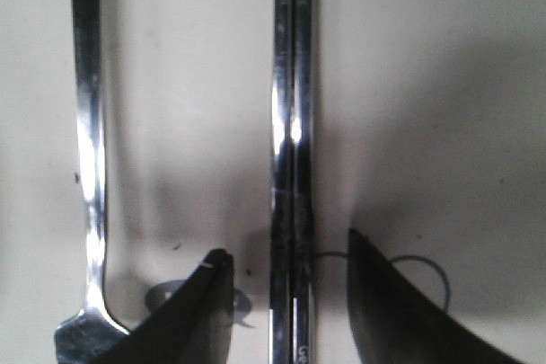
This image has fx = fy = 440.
How do I get my jaws over to the silver spoon at (88, 333)? Need all three directions. (Unit: inches) Count right and down and forward as positive.
Answer: (-2.2, +0.6, -0.1)
